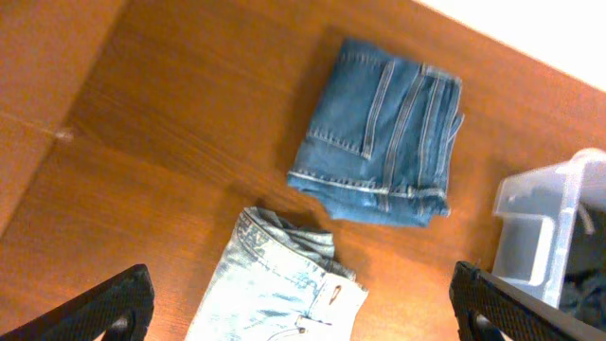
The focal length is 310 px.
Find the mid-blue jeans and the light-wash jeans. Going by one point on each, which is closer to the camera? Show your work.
Mid-blue jeans: at (384, 133), depth ≈ 42.9 cm
Light-wash jeans: at (283, 294), depth ≈ 39.0 cm
Depths: 39.0 < 42.9
Closer to the camera: light-wash jeans
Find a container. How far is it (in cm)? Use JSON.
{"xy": [548, 218], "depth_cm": 38.9}
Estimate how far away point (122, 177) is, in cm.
40.8
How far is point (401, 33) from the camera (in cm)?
51.5
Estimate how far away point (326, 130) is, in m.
0.417
